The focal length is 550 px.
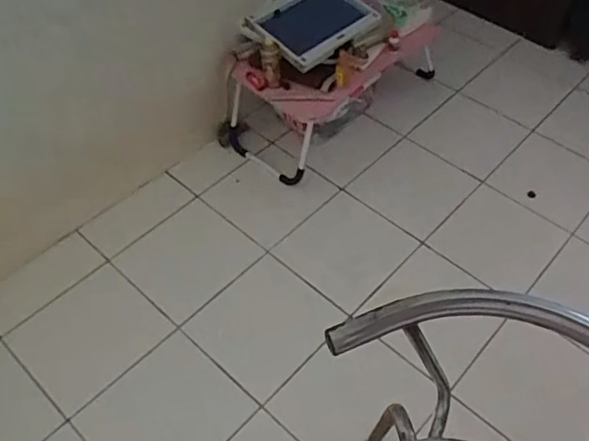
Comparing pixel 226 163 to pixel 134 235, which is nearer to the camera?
pixel 134 235

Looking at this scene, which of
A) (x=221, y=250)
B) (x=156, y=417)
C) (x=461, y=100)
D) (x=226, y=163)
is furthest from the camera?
(x=461, y=100)

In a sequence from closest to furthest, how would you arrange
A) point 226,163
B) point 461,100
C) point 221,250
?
point 221,250, point 226,163, point 461,100

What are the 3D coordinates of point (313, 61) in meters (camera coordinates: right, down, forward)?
(0.060, -0.475, 1.648)

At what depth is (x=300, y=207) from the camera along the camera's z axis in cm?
169.1

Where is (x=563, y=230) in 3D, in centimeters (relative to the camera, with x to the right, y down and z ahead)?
(79.7, 3.0, 155.2)

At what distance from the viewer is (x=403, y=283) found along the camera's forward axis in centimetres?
152.6

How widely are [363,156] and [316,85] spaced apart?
30.4 centimetres

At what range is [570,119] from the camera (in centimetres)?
191.4

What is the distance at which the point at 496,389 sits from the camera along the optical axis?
1593 mm

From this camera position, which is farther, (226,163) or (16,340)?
(226,163)

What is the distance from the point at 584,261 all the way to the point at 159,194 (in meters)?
1.29

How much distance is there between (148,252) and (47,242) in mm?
290

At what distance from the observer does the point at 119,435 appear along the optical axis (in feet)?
4.73

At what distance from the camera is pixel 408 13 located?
1.81m

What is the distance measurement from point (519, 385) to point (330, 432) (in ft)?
2.16

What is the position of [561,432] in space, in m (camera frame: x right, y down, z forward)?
(0.778, 0.621, 1.525)

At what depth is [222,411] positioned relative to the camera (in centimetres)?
152.9

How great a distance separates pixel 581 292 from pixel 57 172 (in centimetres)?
146.8

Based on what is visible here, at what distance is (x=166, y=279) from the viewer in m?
1.62

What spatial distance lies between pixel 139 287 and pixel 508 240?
1070 millimetres

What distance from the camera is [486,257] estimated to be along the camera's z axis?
1.54 meters

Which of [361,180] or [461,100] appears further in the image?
[461,100]
